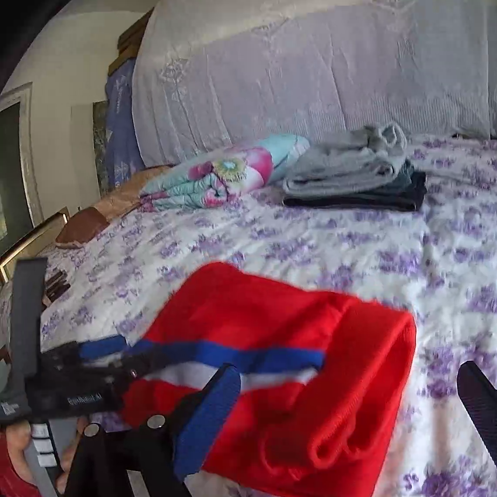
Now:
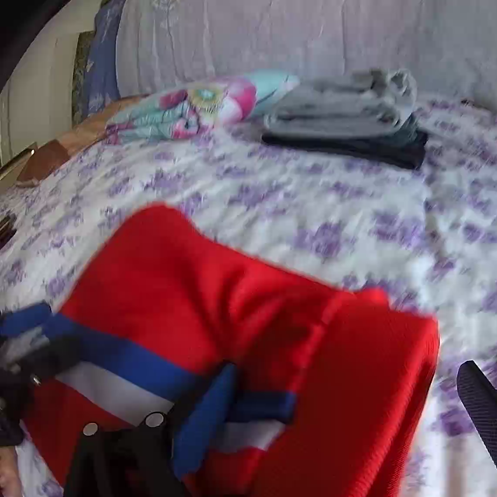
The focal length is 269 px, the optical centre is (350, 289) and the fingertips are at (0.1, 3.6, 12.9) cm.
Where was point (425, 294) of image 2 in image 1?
[417, 306]
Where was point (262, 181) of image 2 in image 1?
[289, 238]
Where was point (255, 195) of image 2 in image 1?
[285, 250]
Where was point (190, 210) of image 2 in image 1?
[236, 265]
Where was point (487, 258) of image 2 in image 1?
[474, 272]
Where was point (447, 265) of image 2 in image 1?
[438, 282]
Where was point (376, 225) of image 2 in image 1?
[380, 262]
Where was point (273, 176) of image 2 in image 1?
[298, 234]
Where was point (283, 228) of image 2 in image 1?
[310, 273]
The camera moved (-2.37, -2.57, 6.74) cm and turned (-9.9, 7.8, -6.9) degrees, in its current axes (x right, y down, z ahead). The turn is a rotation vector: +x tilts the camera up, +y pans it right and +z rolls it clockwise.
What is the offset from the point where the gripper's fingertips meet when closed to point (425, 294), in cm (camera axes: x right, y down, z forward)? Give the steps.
In image 1: (417, 306)
Lens distortion: small
With the camera's turn undone = (417, 306) rotated by (9.9, -7.8, 6.9) degrees = (380, 265)
Parallax in x = 380 - 425 = -45 px
Pixels from centre = 380 - 350 = 30 px
Depth = (focal length × move right - pixels from centre × move ahead) / parallax = (269 × (-2.37) - 30 × 6.74) / (-45) = (-637.53 - 202.2) / (-45) = -839.73 / (-45) = 18.7 cm
Right of the camera = (x - centre x) × depth / focal length = (425 - 350) × 18.7 / 269 = 5.2 cm
Down from the camera = (y - centre y) × depth / focal length = (294 - 289) × 18.7 / 269 = 0.3 cm
From the fingertips = (right, down, depth) - fingertips = (5.2, 0.3, 18.7) - (0.1, 3.6, 12.9) = (5.1, -3.3, 5.8) cm
Between the fingers? no
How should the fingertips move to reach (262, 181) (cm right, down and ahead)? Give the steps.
In image 1: (289, 238)
Lens distortion: too large to triangulate
Depth by eye ≈ 28.9 cm
Right of the camera ≈ -10.5 cm
Down from the camera ≈ -12.9 cm
From the fingertips = (right, down, depth) - fingertips = (-10.5, -12.9, 28.9) - (0.1, 3.6, 12.9) = (-10.6, -16.5, 16.0) cm
Between the fingers? no
